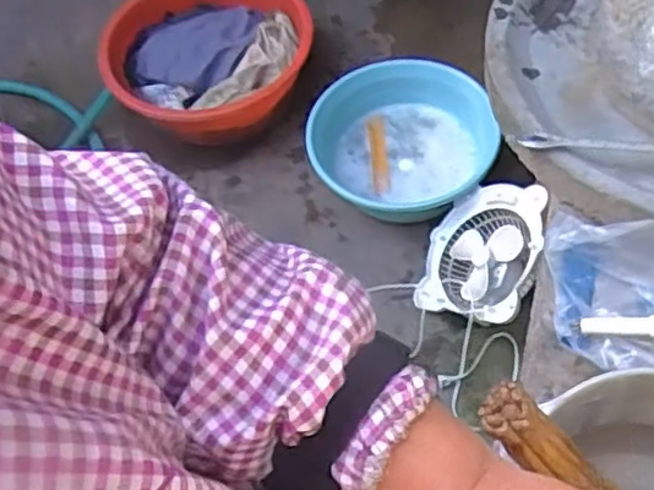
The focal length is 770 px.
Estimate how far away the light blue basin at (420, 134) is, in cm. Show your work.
Opposite edges: (304, 140), (501, 140)
Real size ~ 44.0 cm
Size in the image = 501 - 304 = 197 px
Depth = focal length * real size / size in the image = 770 * 44.0 / 197 = 172.0 cm
